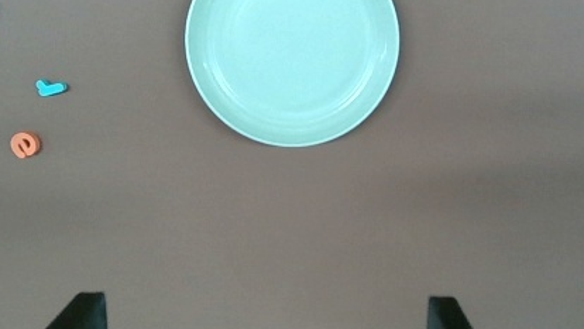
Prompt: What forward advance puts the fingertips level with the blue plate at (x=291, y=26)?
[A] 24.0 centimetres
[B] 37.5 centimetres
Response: B

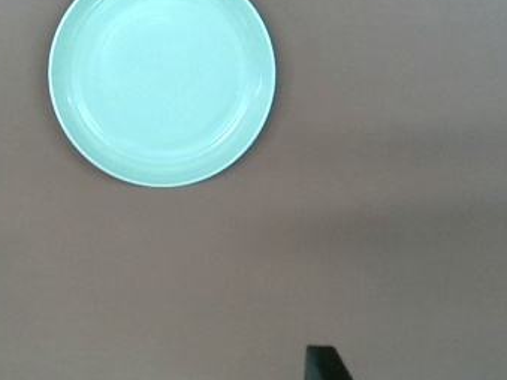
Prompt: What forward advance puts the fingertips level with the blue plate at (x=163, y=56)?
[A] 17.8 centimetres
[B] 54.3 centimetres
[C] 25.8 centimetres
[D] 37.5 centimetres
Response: D

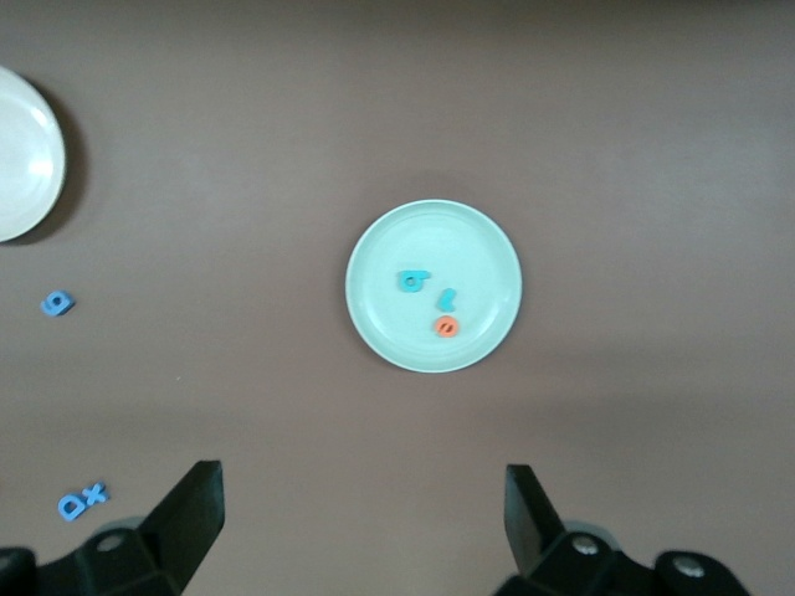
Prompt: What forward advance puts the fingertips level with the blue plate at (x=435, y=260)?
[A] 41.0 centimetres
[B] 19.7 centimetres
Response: A

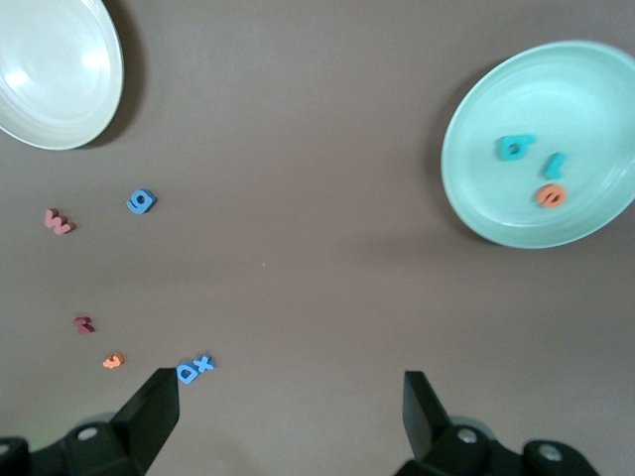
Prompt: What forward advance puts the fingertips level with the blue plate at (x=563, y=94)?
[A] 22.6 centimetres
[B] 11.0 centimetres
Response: A

